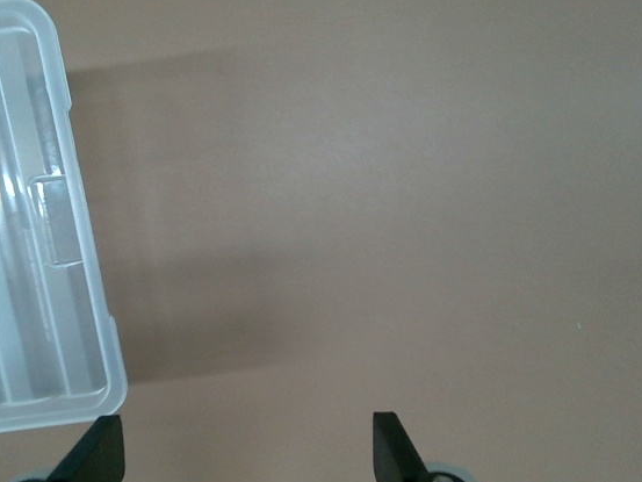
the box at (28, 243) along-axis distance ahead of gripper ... 29.2 cm.
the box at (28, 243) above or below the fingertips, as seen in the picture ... Above.
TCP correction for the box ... Left: 23.6 cm; up: 4.3 cm.
